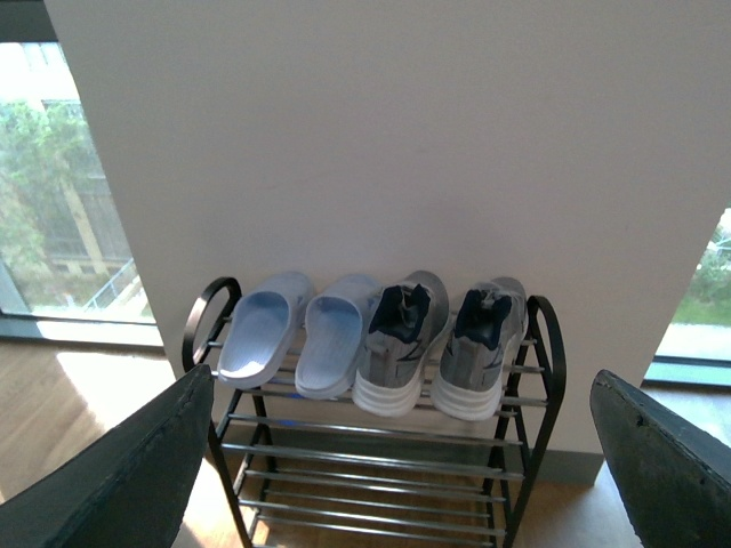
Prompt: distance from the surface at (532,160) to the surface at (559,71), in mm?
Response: Roughly 98 millimetres.

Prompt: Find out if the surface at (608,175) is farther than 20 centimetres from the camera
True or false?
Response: true

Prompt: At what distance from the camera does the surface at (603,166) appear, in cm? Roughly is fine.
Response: Somewhere near 53 centimetres.

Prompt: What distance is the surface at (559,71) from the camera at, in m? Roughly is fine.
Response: I'd say 0.49 metres.

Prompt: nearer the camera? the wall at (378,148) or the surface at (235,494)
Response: The wall at (378,148), by the look of it.

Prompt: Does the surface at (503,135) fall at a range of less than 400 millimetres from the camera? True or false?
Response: false

